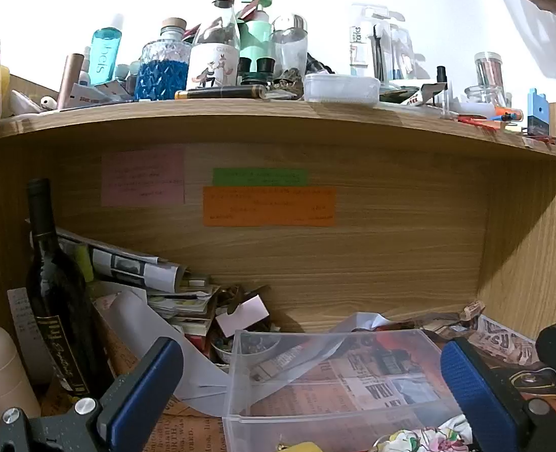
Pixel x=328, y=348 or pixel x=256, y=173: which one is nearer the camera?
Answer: Pixel x=328, y=348
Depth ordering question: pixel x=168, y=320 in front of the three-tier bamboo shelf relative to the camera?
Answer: Not in frame
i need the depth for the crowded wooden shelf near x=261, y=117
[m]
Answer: 0.259 meters
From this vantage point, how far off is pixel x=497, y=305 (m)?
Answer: 0.467 meters
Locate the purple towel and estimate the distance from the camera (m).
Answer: Not in view
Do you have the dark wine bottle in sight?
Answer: Yes
